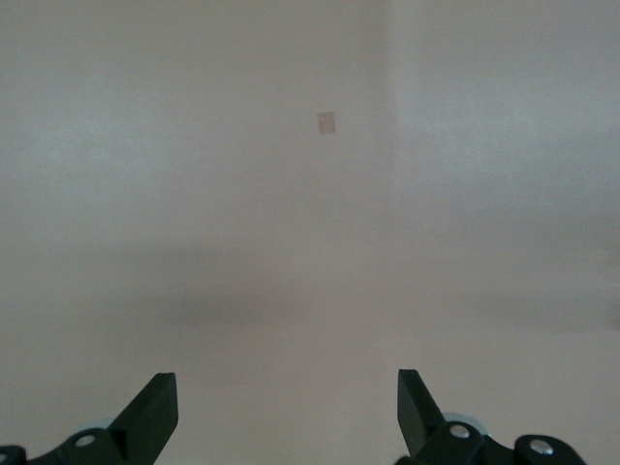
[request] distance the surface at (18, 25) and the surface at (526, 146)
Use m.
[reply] 0.740 m
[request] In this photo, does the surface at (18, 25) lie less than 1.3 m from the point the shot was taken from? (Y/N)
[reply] Y
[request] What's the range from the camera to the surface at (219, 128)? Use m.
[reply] 0.541 m
